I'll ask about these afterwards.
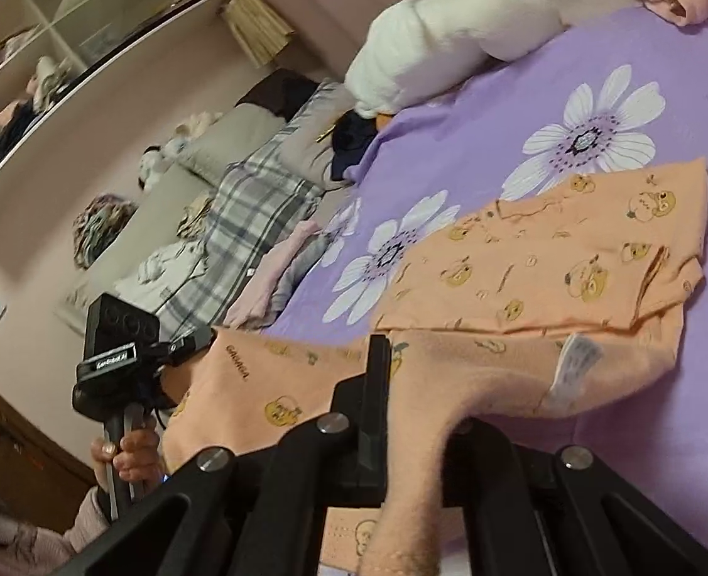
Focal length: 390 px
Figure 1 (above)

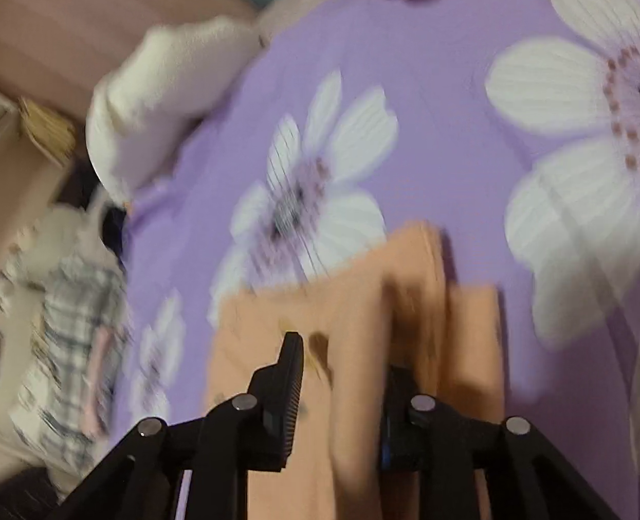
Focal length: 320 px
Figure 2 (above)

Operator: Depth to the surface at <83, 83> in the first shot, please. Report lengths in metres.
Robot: 1.113 metres
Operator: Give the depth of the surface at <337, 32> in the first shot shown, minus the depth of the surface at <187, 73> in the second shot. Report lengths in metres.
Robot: 1.170 metres
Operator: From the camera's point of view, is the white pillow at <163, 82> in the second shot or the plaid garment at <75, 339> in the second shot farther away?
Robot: the plaid garment
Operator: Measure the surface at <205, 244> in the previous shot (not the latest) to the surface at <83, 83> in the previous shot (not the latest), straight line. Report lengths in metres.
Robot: 0.943 metres
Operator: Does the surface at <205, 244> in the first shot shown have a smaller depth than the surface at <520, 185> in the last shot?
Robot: no
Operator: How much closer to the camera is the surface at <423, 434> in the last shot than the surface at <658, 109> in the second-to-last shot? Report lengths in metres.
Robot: 0.231 metres
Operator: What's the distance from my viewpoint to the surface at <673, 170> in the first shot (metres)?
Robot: 0.238 metres
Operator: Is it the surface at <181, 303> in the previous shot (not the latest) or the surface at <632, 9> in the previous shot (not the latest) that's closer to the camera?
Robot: the surface at <632, 9> in the previous shot (not the latest)
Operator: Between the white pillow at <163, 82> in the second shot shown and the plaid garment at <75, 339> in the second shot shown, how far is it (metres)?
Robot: 0.845 metres
